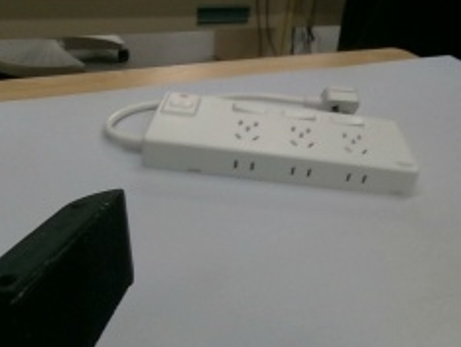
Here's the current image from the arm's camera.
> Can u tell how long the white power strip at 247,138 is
209 mm
